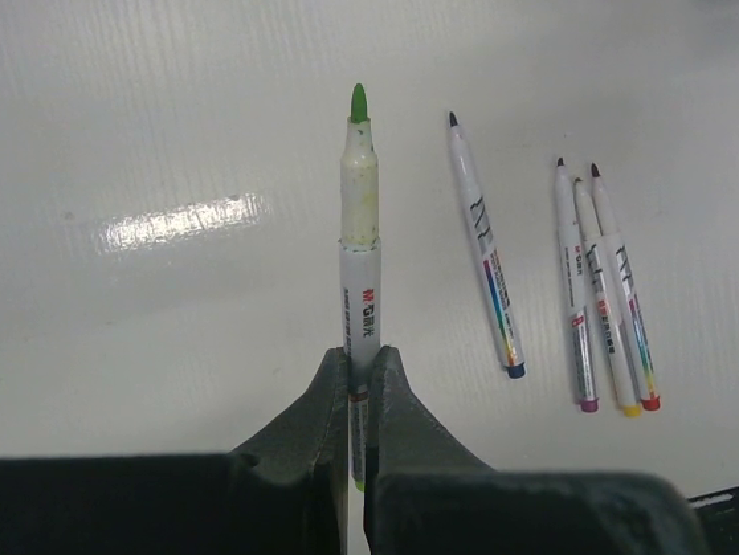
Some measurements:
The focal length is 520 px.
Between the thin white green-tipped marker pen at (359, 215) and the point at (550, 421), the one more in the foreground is the thin white green-tipped marker pen at (359, 215).
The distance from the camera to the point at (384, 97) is 0.240 metres.
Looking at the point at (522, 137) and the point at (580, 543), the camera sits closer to the point at (580, 543).
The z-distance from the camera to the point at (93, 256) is 0.243 metres.
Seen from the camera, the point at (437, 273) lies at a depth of 0.255 metres.
